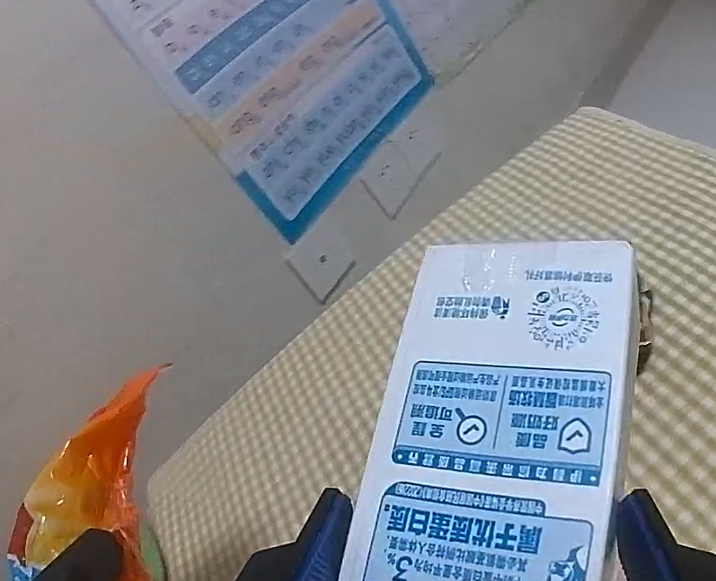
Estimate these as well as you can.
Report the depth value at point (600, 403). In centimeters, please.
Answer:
9.1 centimeters
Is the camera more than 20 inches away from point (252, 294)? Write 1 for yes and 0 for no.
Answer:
1
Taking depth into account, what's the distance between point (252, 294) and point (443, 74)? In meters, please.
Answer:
0.502 meters
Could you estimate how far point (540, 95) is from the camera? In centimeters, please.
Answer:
109.5 centimeters
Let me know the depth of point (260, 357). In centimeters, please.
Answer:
72.9 centimeters
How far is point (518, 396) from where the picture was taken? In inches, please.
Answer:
3.9 inches
